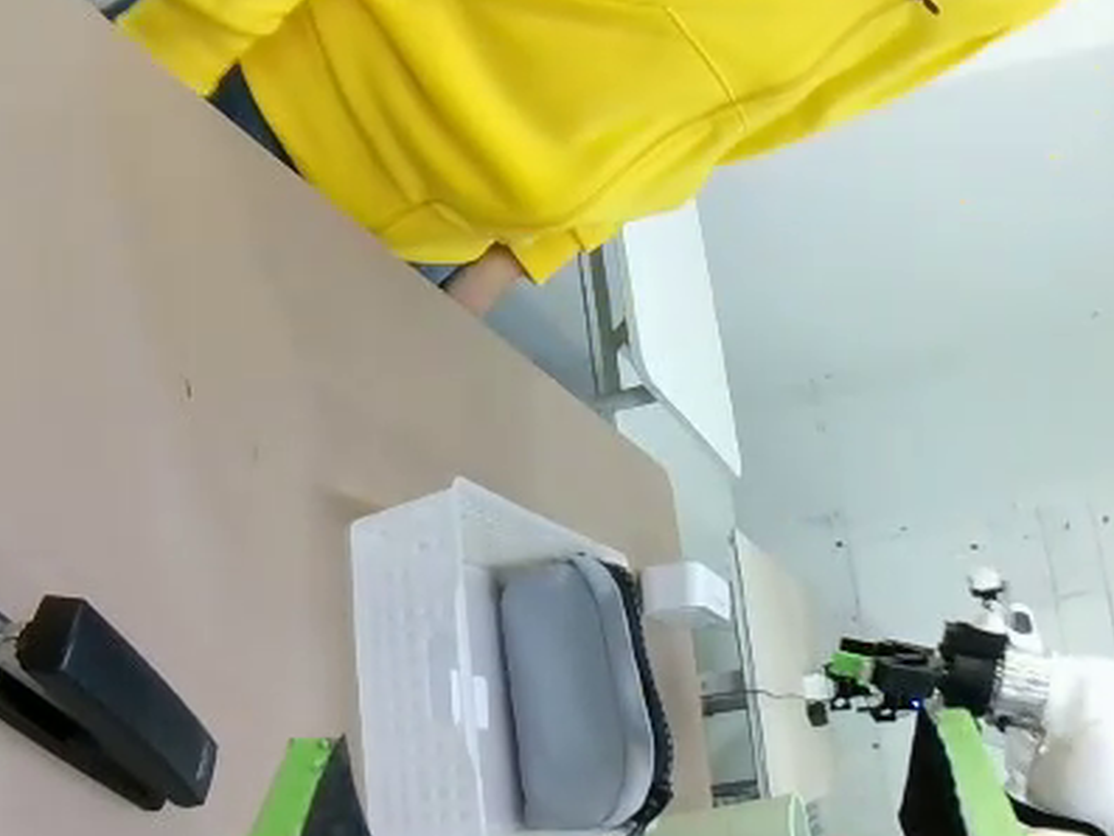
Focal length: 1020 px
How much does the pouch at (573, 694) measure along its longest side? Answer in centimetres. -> 19.2 centimetres.
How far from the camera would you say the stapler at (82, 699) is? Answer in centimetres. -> 29.9 centimetres.
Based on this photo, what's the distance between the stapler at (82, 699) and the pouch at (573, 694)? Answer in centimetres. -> 40.3 centimetres.
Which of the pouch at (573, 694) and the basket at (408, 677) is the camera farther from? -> The pouch.
